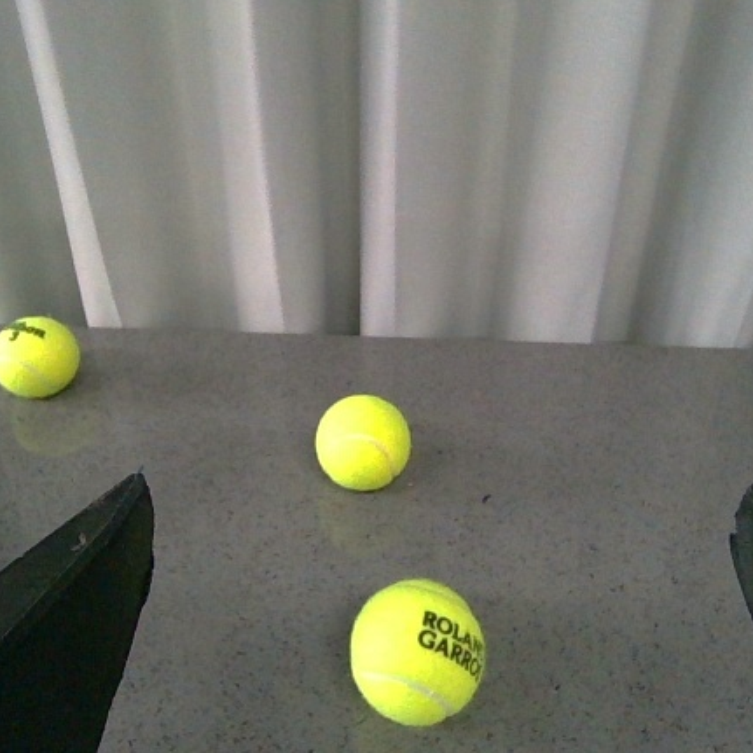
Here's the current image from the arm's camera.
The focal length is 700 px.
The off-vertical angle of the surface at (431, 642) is 59 degrees.
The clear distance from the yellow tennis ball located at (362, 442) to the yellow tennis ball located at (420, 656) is 12.4 centimeters.
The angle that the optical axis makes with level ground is 32 degrees.
